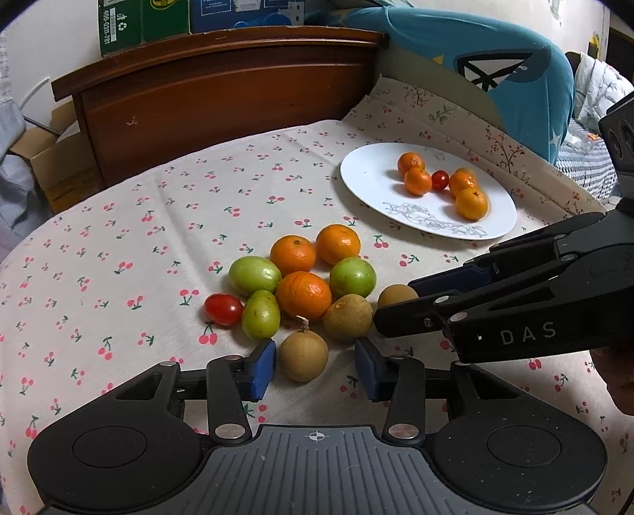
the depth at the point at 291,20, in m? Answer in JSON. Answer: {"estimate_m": 0.430}
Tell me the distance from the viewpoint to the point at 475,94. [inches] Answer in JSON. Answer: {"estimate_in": 11.3}
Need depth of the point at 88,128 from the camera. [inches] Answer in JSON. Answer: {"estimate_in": 10.1}
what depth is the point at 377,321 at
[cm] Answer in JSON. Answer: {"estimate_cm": 16.6}
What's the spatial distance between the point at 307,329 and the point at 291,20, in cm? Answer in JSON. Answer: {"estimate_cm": 59.9}
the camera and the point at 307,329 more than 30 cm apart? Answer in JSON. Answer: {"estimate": false}
